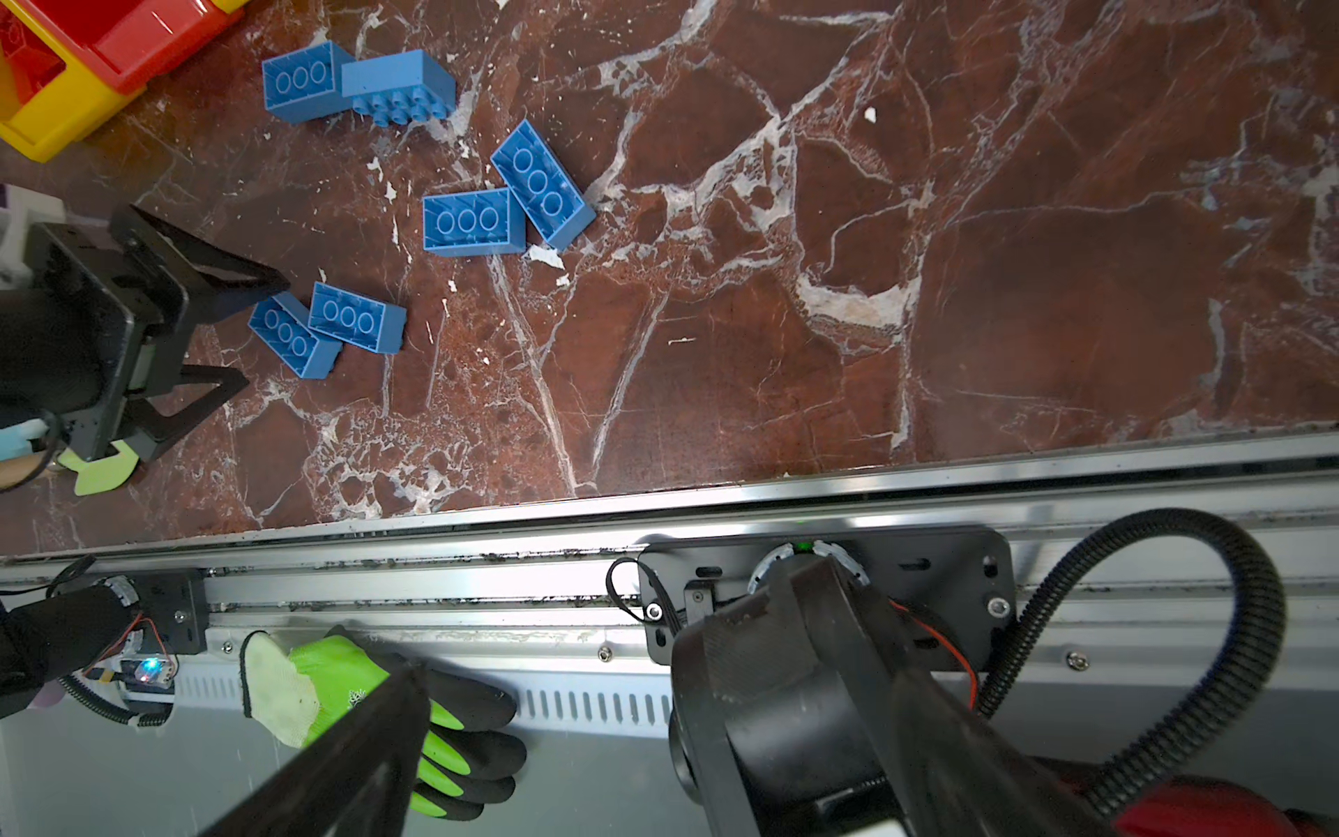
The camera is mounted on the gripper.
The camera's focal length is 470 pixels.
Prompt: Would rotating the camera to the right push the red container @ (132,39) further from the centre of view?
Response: Yes

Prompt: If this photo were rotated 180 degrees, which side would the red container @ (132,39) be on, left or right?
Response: Right

